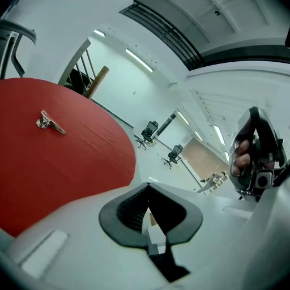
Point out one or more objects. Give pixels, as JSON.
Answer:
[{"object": "red tabletop", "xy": [49, 169]}, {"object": "clip", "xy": [49, 122]}]

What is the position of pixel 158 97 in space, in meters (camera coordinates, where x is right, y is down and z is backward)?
(0.640, -2.307, -3.815)

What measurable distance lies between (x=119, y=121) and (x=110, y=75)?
2177mm

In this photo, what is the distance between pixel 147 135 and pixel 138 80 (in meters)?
2.56

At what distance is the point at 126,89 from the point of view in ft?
11.26

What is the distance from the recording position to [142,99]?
378.6 cm

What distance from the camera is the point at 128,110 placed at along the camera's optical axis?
3.98 metres

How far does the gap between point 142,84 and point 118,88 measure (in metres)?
1.14

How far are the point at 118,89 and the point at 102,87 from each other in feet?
2.44

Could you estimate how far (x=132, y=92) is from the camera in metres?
3.54

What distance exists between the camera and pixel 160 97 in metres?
3.81

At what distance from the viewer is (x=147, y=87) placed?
349.3cm

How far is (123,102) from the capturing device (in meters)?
3.72

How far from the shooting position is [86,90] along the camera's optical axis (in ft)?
6.64

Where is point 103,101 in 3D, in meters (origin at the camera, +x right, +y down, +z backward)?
(-1.913, -2.011, -3.514)
